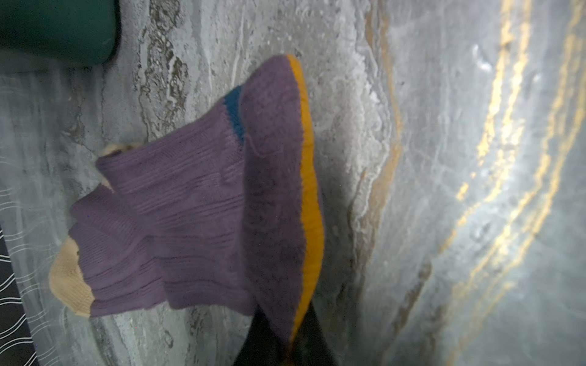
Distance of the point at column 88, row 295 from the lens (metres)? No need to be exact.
~0.18 m
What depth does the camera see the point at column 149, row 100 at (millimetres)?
~124 mm
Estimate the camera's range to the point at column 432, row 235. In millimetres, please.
~69 mm
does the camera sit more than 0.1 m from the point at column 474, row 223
no
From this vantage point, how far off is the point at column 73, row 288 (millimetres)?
~183 mm
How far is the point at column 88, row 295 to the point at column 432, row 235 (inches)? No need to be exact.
~10 in
